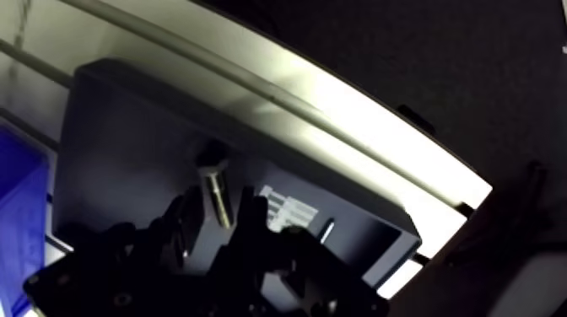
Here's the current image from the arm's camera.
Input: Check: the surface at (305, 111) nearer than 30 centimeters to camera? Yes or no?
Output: Yes.
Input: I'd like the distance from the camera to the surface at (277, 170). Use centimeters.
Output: 17.9 centimeters.
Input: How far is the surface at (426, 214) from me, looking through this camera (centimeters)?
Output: 19.9 centimeters.
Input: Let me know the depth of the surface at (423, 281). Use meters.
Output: 1.536 meters.
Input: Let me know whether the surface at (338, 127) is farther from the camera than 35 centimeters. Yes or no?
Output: No.
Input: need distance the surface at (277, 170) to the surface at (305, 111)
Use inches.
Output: 1.4 inches.
